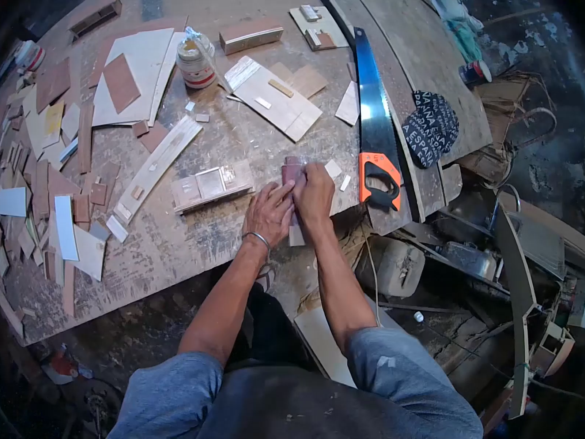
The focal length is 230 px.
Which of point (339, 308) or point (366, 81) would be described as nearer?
point (339, 308)

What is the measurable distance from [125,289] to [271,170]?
0.462m

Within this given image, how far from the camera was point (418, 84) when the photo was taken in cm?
57.7

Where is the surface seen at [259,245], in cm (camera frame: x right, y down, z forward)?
(-6.7, 5.1, 44.6)

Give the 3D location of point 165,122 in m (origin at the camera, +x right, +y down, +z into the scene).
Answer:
(-0.285, -0.222, 0.415)

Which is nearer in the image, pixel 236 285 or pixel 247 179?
pixel 236 285

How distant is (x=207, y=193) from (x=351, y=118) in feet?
1.278

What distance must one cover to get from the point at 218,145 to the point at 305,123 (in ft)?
0.647

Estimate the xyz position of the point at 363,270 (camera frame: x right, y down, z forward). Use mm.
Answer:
(420, 298, 1259)

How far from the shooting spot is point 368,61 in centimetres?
47.2

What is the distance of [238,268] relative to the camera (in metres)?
0.390

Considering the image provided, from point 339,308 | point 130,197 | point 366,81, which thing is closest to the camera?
point 339,308

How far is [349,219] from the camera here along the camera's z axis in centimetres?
127.8

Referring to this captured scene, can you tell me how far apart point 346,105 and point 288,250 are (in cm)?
90.8

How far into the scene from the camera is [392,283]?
1.037 m

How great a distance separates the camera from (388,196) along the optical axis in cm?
54.1

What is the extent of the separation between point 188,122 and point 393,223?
59.1 cm

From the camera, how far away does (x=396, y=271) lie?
3.389 feet

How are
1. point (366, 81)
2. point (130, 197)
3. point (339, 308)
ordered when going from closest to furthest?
point (339, 308) < point (130, 197) < point (366, 81)

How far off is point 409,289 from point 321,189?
98.0 centimetres

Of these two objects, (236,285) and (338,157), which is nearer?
(236,285)

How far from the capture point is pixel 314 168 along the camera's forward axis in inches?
16.91

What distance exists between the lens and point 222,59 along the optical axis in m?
0.422
